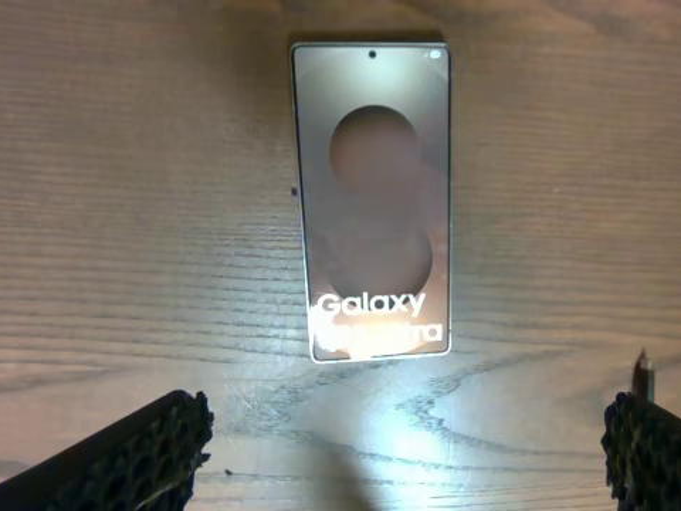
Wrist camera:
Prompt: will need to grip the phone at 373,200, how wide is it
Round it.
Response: 8 centimetres

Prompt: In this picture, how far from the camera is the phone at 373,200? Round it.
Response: 24 centimetres

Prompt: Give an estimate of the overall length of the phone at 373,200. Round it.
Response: 16 centimetres

